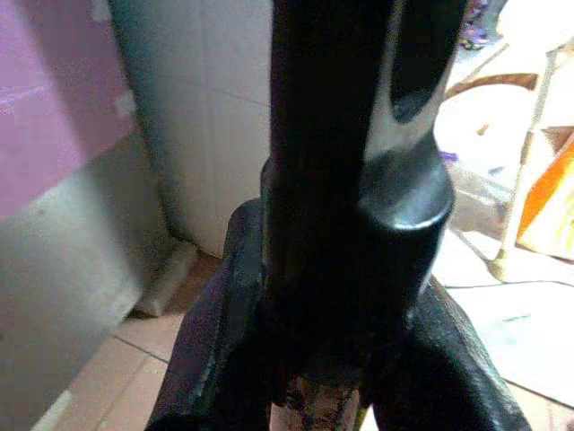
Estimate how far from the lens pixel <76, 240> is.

roughly 57.4 centimetres

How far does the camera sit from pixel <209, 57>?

roughly 57.2 centimetres

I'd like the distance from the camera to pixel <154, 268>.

roughly 82.1 centimetres

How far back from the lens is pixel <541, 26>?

roughly 86.8 centimetres

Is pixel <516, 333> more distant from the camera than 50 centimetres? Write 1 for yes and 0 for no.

1

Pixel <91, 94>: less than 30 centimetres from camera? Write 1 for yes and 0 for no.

0

